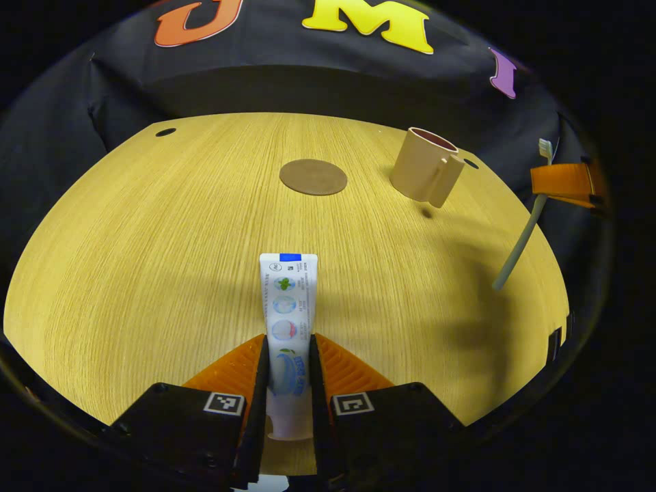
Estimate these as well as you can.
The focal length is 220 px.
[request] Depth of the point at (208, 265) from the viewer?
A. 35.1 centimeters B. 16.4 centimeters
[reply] B
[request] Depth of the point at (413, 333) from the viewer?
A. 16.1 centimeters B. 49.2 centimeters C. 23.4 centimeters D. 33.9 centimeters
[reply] A
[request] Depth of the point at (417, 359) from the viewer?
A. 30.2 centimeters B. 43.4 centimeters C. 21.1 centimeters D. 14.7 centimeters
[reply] D
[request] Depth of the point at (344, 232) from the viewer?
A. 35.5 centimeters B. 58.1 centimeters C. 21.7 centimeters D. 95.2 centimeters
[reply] C
